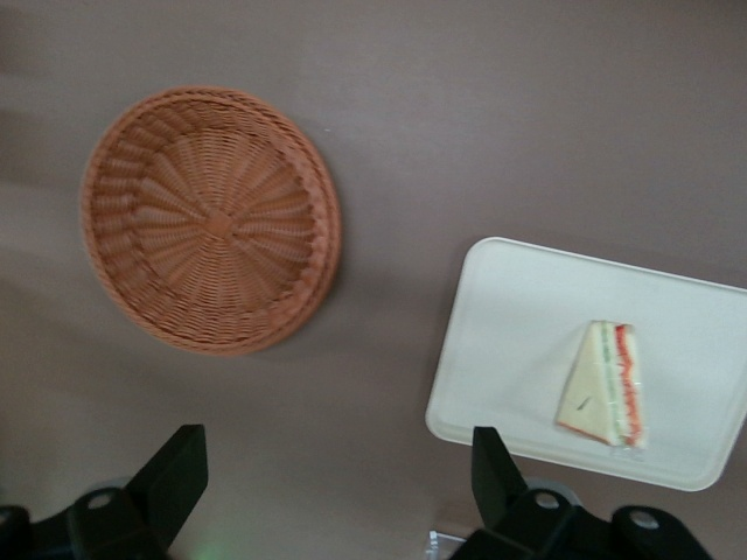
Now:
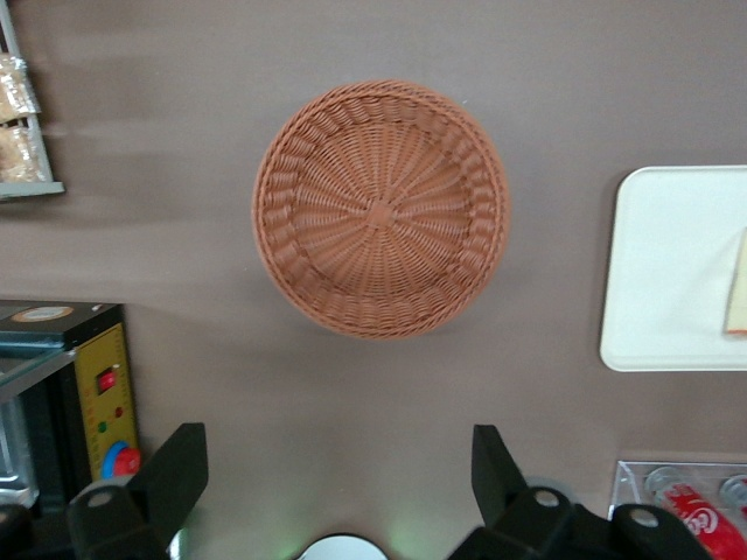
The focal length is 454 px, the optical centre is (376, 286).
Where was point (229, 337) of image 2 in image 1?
[55, 315]
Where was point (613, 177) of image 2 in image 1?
[466, 240]
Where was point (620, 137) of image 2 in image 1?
[478, 200]
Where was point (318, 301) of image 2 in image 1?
[139, 299]
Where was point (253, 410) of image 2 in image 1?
[69, 395]
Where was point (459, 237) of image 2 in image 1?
[296, 265]
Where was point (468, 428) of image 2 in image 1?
[284, 463]
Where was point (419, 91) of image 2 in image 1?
[264, 108]
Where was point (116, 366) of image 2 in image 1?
out of view
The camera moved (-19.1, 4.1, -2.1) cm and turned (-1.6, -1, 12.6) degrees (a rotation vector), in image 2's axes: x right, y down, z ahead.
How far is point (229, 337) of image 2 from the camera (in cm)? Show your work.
In image 1: (55, 315)
Lens distortion: small
Without the rotation = (55, 315) rotated by (1.6, 1, -12.6) degrees = (80, 369)
Disparity in x = 80 - 229 = -149 px
Pixels from centre = 80 - 376 = -296 px
Depth = (focal length * move right - pixels from centre * move ahead) / disparity = (454 * (-19.1) - (-296) * (-2.1)) / (-149) = (-8671.4 - 621.6) / (-149) = -9293 / (-149) = 62.4 cm
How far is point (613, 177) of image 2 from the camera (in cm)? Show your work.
In image 1: (466, 240)
Lens distortion: small
Without the rotation = (466, 240) rotated by (1.6, 1, -12.6) degrees = (461, 208)
Disparity in x = 461 - 613 = -152 px
Pixels from centre = 461 - 376 = 85 px
Depth = (focal length * move right - pixels from centre * move ahead) / disparity = (454 * (-19.1) - 85 * (-2.1)) / (-152) = (-8671.4 - (-178.5)) / (-152) = -8492.9 / (-152) = 55.9 cm
